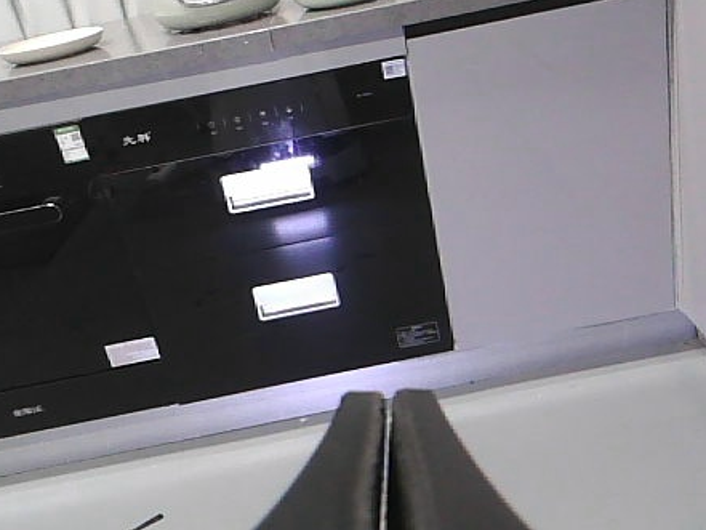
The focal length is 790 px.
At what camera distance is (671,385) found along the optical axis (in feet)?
5.09

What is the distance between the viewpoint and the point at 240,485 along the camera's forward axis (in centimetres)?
164.4

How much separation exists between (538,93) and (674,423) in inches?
25.72

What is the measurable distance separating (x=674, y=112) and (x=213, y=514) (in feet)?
3.79

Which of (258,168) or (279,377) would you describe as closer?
(258,168)

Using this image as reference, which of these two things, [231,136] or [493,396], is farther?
[493,396]

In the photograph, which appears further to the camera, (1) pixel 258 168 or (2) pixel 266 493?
(2) pixel 266 493

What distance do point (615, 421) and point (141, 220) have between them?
96.6 cm

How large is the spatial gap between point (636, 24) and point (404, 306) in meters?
0.68

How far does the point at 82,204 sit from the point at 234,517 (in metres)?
0.66

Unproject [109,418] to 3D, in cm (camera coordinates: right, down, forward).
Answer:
(-51.9, 33.0, 174.3)

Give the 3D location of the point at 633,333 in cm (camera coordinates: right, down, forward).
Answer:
(59.1, 14.6, 166.3)

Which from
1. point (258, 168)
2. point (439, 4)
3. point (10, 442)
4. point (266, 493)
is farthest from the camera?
point (10, 442)

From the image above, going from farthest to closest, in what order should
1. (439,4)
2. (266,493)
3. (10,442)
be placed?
(10,442)
(266,493)
(439,4)

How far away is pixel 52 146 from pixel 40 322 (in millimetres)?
361

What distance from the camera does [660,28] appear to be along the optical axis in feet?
4.53

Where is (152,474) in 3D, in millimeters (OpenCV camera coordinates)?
(-428, 451, 1746)

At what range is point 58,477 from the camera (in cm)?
181.9

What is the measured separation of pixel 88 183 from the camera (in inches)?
58.07

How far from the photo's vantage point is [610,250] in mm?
1573

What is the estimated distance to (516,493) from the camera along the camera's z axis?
143.7 centimetres

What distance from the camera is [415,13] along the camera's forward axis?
4.454 ft

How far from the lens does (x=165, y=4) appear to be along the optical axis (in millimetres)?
1455
